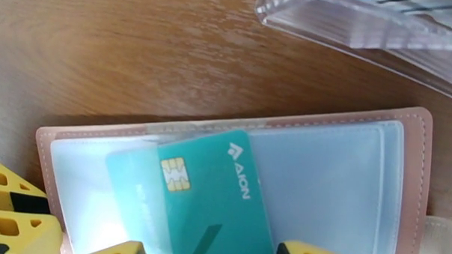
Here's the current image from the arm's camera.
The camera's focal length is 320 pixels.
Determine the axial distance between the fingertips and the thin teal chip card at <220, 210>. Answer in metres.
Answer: 0.017 metres forward.
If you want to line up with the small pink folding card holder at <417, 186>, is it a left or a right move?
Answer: Should be right.
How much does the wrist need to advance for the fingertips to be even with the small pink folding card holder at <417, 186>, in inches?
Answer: 0.4 inches or so.
